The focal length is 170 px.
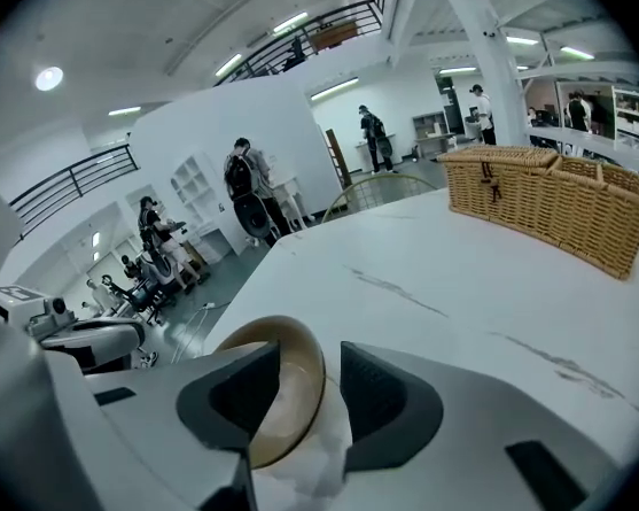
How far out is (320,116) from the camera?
12.526ft

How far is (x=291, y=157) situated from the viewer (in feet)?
7.437

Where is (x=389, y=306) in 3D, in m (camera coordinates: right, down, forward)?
(0.075, 0.054, 0.174)

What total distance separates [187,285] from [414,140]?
600.3 centimetres

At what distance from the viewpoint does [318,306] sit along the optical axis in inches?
8.61

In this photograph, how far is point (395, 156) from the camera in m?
3.883

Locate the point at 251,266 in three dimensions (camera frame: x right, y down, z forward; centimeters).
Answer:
(-93.0, 15.6, 226.8)

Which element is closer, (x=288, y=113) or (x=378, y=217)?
(x=378, y=217)

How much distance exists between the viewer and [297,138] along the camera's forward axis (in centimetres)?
211.8

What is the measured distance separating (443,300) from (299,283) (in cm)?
20.3

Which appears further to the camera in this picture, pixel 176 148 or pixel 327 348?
pixel 176 148

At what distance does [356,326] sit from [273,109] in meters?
2.788

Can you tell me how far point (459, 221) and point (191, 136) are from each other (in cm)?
360.1

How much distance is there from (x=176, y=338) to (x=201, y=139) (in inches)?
116.47

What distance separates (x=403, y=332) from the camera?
0.143 metres

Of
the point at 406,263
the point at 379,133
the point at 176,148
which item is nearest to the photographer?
the point at 406,263

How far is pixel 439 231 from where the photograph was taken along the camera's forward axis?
24.4cm

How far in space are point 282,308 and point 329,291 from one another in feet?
0.240

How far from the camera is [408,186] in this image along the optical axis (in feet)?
7.902

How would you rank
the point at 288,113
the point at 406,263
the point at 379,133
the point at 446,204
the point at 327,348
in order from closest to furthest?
the point at 327,348, the point at 406,263, the point at 446,204, the point at 288,113, the point at 379,133

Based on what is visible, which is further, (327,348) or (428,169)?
(428,169)

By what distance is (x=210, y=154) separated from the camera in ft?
7.563

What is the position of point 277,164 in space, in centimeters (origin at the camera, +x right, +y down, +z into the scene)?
(-61.3, -134.0, 233.8)
